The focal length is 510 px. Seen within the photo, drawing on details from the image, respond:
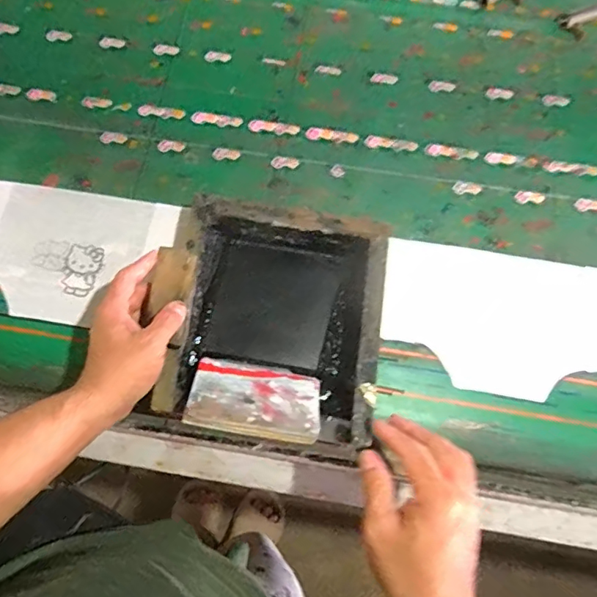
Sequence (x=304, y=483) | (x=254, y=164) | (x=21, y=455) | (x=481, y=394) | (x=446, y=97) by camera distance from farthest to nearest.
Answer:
(x=446, y=97) > (x=254, y=164) > (x=481, y=394) > (x=304, y=483) > (x=21, y=455)

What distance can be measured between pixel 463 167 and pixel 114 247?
1.493 ft

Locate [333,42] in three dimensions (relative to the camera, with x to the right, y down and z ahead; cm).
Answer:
(4.5, -36.0, 73.6)

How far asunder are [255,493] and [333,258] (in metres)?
0.958

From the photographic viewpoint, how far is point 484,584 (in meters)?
1.416

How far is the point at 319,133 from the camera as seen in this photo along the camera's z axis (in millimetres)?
681

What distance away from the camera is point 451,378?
0.597 metres

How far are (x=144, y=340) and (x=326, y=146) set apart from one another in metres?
0.373

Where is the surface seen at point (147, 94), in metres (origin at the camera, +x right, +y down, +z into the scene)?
(-0.205, -0.276, 0.671)

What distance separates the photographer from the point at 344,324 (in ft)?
1.932

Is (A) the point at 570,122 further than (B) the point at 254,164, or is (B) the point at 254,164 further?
(A) the point at 570,122

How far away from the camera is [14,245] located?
0.579 m

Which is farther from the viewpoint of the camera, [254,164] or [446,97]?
[446,97]

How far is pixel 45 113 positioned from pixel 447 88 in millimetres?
545

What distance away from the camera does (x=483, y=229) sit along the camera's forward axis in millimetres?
659

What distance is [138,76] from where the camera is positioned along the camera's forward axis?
26.83 inches

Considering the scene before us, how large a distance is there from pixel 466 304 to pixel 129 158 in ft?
1.485

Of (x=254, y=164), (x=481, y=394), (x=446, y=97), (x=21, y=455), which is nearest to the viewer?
(x=21, y=455)

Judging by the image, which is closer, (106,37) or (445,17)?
(106,37)

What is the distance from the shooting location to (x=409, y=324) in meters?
0.606

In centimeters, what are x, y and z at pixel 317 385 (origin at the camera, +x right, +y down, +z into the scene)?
(1.7, 9.2, 54.2)

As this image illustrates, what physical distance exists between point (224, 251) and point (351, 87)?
0.299m

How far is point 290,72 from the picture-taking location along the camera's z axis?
708 mm
